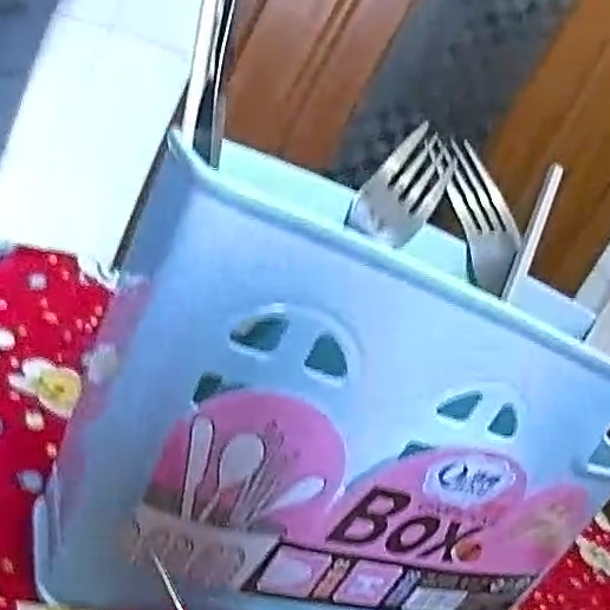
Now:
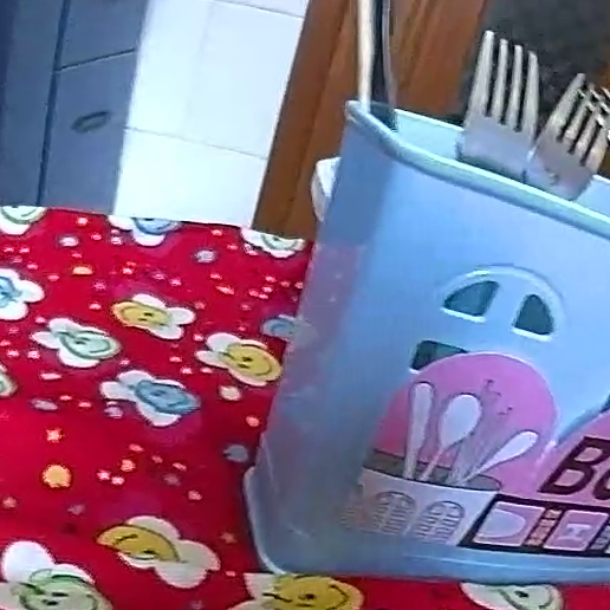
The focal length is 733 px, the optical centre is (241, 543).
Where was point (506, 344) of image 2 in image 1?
[295, 385]
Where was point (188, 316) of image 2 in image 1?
[8, 340]
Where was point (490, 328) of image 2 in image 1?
[278, 366]
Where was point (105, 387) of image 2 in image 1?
out of view
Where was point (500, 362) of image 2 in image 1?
[286, 403]
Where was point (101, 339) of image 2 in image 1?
out of view
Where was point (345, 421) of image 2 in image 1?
[124, 453]
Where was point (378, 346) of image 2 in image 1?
[160, 378]
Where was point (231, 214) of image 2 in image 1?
[83, 246]
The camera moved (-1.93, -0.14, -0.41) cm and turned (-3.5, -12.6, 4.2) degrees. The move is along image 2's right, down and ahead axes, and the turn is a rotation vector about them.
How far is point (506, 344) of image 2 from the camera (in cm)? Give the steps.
Match in image 1: (295, 385)
Lens distortion: too large to triangulate
Depth by eye ≈ 17.4 cm
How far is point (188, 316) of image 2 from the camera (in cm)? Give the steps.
Match in image 1: (8, 340)
Lens distortion: too large to triangulate
Depth by eye ≈ 34.3 cm
